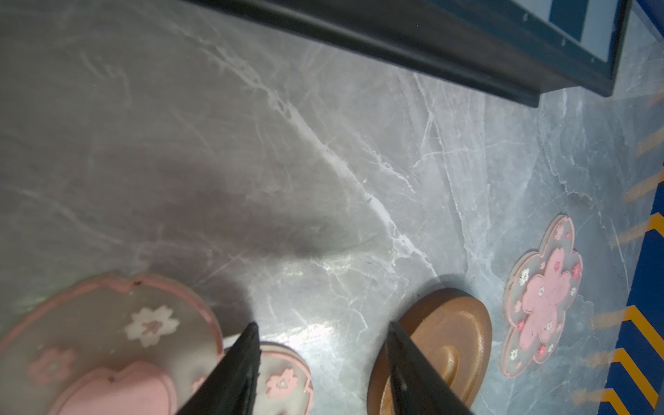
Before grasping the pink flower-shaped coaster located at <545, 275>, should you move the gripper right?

Yep

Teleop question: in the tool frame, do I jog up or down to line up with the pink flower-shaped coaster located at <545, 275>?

Down

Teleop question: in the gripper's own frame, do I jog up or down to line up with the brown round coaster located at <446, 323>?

Down

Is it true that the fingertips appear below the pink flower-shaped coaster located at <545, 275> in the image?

Yep

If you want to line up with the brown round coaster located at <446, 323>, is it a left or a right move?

Right

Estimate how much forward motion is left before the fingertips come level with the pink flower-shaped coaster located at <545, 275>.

~11.0 centimetres

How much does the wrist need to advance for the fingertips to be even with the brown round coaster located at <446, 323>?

~4.0 centimetres

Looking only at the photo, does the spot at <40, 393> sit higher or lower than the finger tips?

Lower

